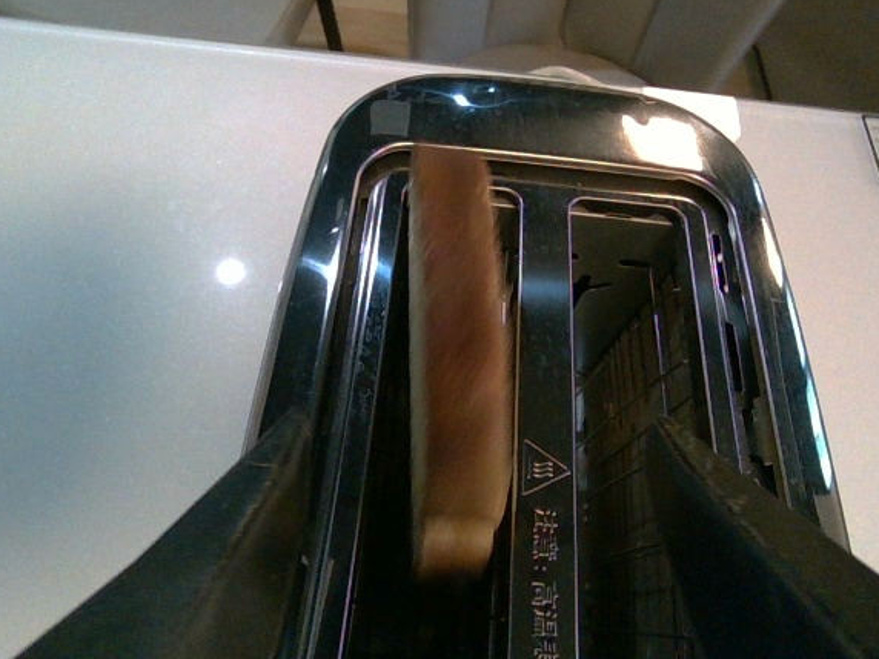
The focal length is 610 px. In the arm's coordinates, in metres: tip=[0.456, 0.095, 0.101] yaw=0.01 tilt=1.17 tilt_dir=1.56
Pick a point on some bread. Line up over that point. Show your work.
Bread: at (454, 367)
Where the gripper would land: (466, 461)
Error right in the picture: about -0.002 m
Error up in the picture: about 0.017 m
Picture right, in the arm's axes = (cos(yaw), sin(yaw)) = (cos(0.01), sin(0.01)) = (1.000, 0.010)
Picture up, in the arm's axes = (-sin(yaw), cos(yaw)) = (-0.010, 1.000)
Move = error right * picture right + error up * picture up = -0.002 * (1.000, 0.010) + 0.017 * (-0.010, 1.000) = (-0.002, 0.017) m
Goal = tip + move = (0.456, 0.095) + (-0.002, 0.017) = (0.454, 0.112) m
Length of the move = sqrt((-0.002)^2 + 0.017^2) = 0.017 m
Lined up before moving (within 0.02 m)? 0.017 < 0.02, so yes
